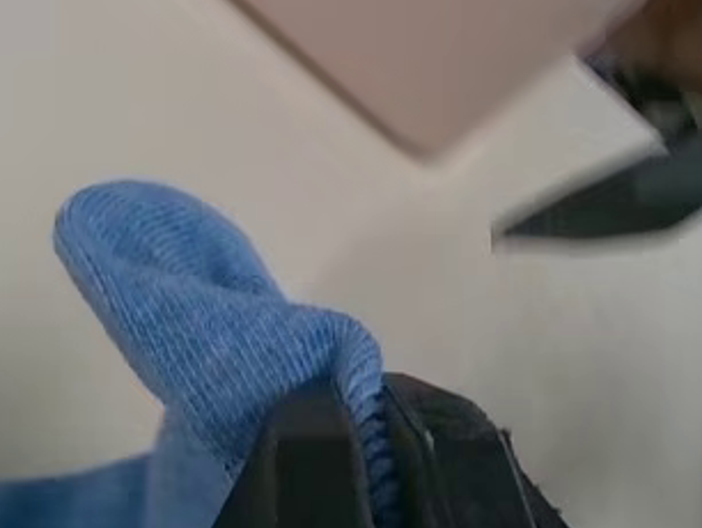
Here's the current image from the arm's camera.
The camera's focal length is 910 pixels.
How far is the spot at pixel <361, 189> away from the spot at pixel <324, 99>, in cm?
5.2 centimeters
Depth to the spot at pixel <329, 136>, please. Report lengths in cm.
39.1 centimeters
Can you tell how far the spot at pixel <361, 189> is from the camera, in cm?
37.7 centimeters
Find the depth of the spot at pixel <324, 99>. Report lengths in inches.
15.9 inches
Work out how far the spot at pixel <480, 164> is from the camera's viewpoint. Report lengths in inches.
17.9 inches
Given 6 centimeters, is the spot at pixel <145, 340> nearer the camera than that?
no
